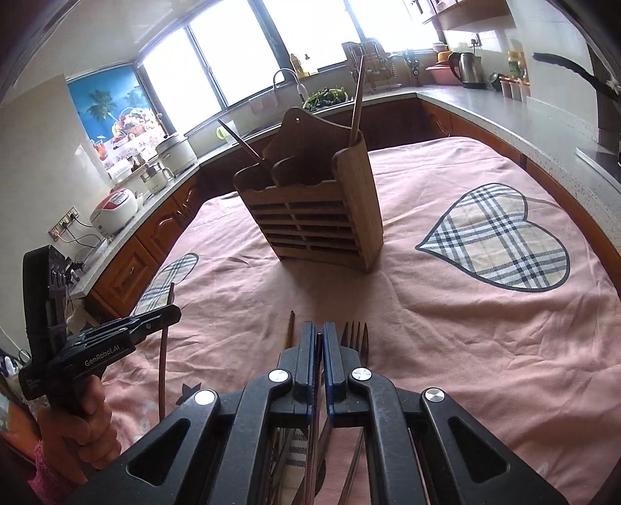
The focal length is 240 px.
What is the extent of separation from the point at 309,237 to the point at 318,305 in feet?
0.258

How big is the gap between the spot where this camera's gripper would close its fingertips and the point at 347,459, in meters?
0.111

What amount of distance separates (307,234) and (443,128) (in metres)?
0.885

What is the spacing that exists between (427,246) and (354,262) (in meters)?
0.089

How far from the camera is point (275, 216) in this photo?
10.81 inches

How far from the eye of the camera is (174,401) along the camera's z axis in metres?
0.214

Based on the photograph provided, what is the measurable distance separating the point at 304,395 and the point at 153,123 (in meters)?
2.643

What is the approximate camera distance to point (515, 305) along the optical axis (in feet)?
0.521

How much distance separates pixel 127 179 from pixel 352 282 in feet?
6.278

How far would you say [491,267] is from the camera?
0.655 ft

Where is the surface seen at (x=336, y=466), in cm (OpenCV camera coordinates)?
(1.6, 15.1, 13.3)

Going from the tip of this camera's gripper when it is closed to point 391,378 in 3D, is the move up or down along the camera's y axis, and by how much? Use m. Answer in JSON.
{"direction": "down", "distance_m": 0.054}

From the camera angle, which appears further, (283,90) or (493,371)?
(283,90)

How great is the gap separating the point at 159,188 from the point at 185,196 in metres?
0.269

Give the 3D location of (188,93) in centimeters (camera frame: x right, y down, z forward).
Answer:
(-121.7, -165.1, 159.2)

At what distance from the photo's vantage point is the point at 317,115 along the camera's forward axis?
109.1 cm

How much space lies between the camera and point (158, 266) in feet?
3.468

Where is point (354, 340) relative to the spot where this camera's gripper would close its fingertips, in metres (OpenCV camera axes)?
(0.034, 0.030, 0.076)

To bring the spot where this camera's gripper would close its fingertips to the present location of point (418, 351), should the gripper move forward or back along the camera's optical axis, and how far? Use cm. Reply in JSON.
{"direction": "forward", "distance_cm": 5.0}

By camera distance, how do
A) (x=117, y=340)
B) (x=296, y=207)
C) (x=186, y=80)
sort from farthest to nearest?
(x=186, y=80)
(x=296, y=207)
(x=117, y=340)

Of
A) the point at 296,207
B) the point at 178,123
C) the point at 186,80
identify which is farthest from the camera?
the point at 178,123

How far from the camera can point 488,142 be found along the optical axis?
1.390ft

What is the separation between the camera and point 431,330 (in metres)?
0.188

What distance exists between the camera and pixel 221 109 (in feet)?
5.609

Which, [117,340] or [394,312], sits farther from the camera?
[394,312]

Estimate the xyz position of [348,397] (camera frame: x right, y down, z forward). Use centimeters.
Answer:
(1.1, 4.5, 7.3)

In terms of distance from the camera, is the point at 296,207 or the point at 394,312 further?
the point at 296,207
